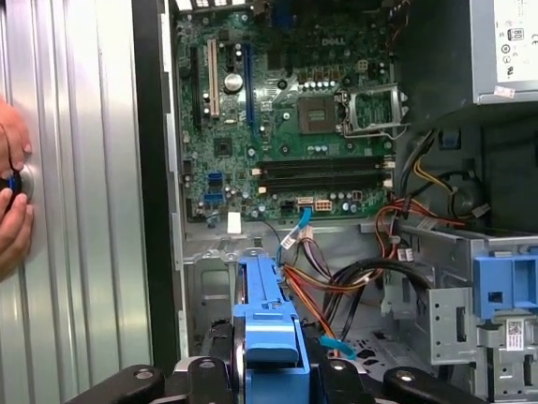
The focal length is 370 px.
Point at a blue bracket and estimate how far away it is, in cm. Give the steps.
Position in the image: (506, 282)
Opposite edges: (506, 258), (506, 309)
Span in pixels = 309 - 258 = 51 px
Physical span ≈ 3.9 cm
Depth = focal length * physical span / span in pixels = 370 * 3.9 / 51 = 28.3 cm
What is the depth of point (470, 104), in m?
0.290
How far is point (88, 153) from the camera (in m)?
0.456
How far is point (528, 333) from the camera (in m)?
0.287
